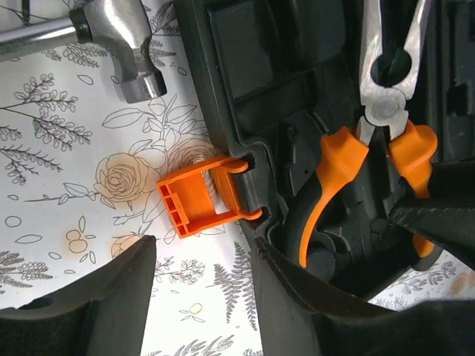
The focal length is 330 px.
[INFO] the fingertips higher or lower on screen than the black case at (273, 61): lower
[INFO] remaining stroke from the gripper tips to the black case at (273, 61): 7.4 cm
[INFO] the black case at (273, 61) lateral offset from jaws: 3.5 cm to the right
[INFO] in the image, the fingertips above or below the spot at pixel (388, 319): above
